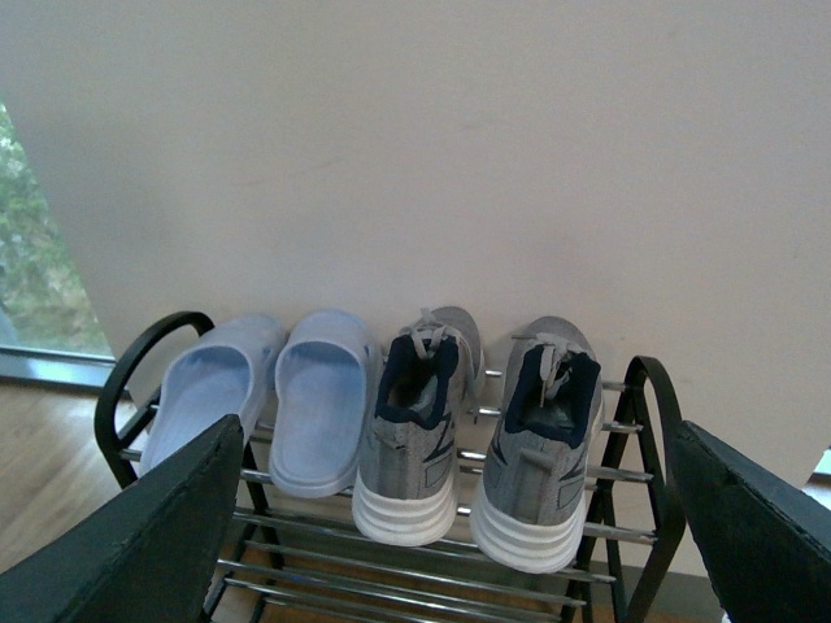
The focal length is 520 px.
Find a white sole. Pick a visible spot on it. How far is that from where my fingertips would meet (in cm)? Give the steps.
Where the fingertips would meet: pixel (456, 433), depth ≈ 10.0 cm
White sole: pixel (529, 548), depth ≈ 36.6 cm
Forward = object depth - fingertip depth = 36.6 - 10.0 = 26.6 cm
Right of the fingertips ≈ 7.3 cm
Down from the fingertips ≈ 14.2 cm
Total distance = sqrt(forward^2 + right^2 + down^2) = sqrt(26.6^2 + 7.3^2 + 14.2^2) = 31.0 cm
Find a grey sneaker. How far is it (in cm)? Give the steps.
Position in the image: (529, 506)
Edge pixels: (494, 432), (586, 456)
Apparent size = sqrt((586 - 494)^2 + (456 - 432)^2) = 95 px
True size ≈ 6.4 cm
Depth = focal length * true size / apparent size = 520 * 6.4 / 95 = 35.0 cm
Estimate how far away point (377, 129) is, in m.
0.50
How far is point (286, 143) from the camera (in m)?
0.52
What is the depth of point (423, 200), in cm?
52.3
